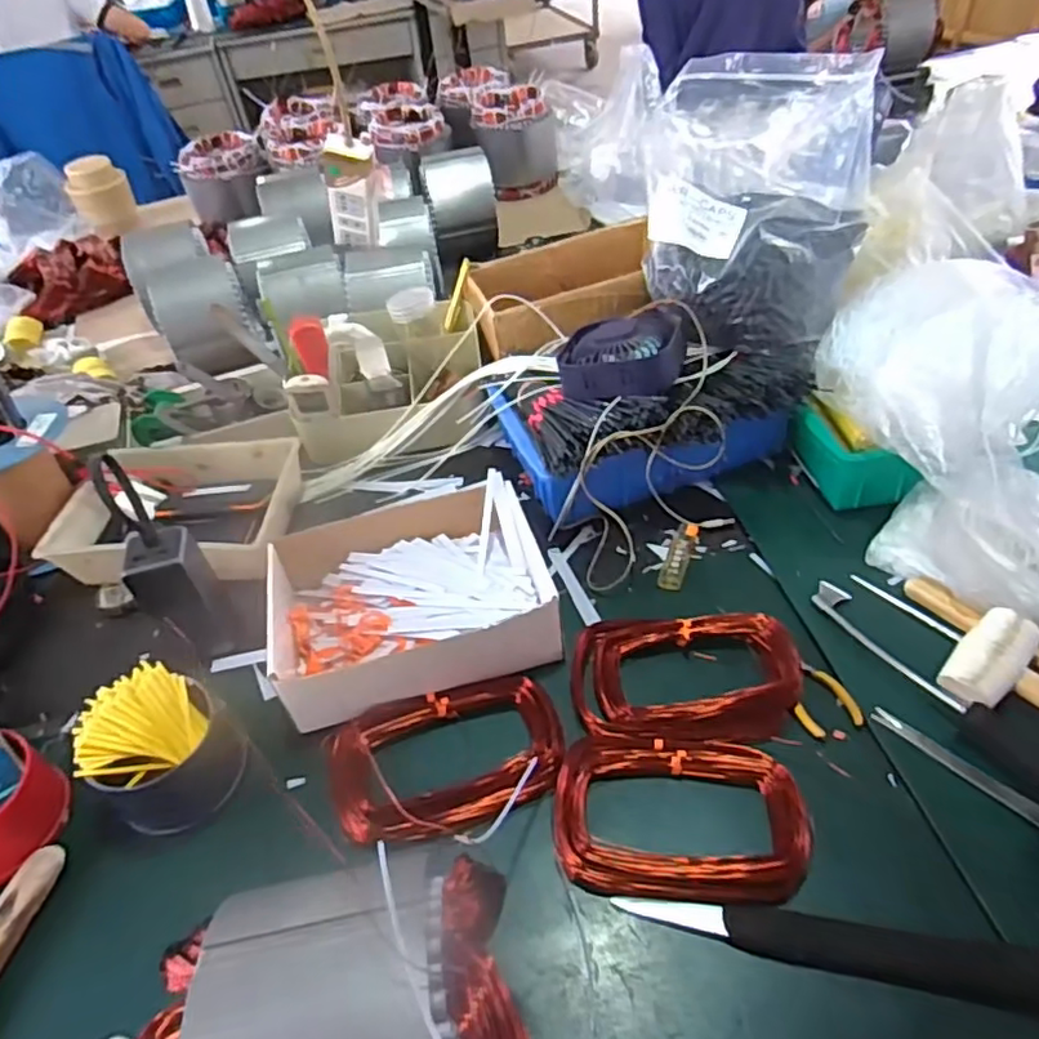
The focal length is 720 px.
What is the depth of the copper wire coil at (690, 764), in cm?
52.7
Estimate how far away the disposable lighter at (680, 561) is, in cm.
71.0
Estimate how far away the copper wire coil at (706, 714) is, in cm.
60.2
